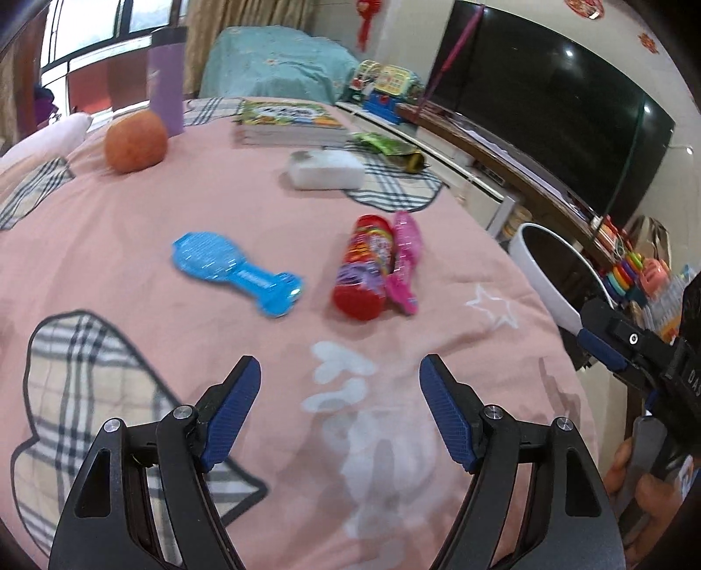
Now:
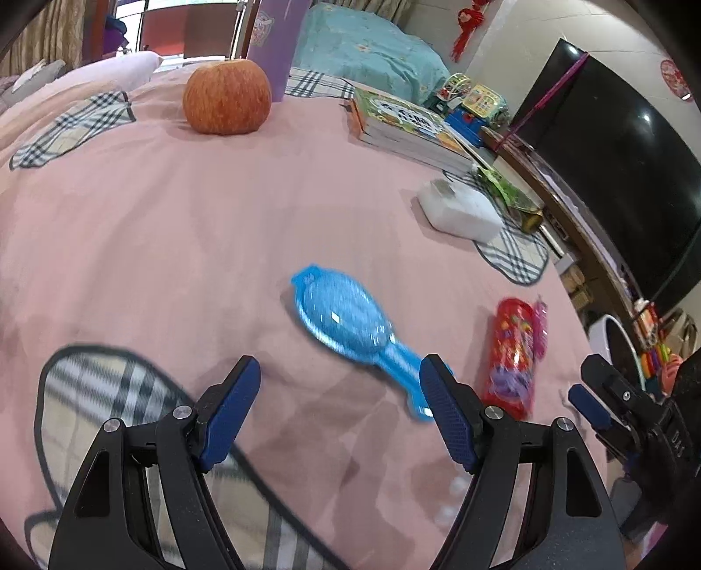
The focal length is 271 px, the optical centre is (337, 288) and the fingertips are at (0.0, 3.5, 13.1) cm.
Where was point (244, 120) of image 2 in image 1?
[148, 156]
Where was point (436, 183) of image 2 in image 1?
[294, 154]
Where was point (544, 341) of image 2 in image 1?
[406, 244]
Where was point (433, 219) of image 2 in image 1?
[295, 181]
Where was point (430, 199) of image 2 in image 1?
[290, 168]
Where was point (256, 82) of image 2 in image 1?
[151, 126]
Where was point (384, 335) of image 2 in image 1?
[233, 261]
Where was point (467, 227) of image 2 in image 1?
[328, 179]
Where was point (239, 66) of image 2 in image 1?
[139, 116]
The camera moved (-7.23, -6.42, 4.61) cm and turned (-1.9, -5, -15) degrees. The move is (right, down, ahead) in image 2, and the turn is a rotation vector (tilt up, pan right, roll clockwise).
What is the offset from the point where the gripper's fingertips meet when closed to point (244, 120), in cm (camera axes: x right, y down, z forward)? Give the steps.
Same point in image 1: (148, 156)
Lens distortion: too large to triangulate
Depth ≈ 21.1 cm
Right of the camera ≈ -8.8 cm
Down from the camera ≈ -16.0 cm
From the fingertips = (right, down, depth) − fingertips = (-8.8, -16.0, 21.1) − (0.0, 3.5, 13.1) = (-8.8, -19.5, 8.0) cm
Would closing now pinch that exact spot? no
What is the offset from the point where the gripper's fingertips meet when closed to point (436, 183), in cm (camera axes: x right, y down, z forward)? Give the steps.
Same point in image 1: (294, 154)
Lens distortion: too large to triangulate
Depth ≈ 21.7 cm
Right of the camera ≈ 8.8 cm
Down from the camera ≈ -9.3 cm
From the fingertips = (right, down, depth) − fingertips = (8.8, -9.3, 21.7) − (0.0, 3.5, 13.1) = (8.8, -12.8, 8.6) cm
Would closing now pinch that exact spot? no
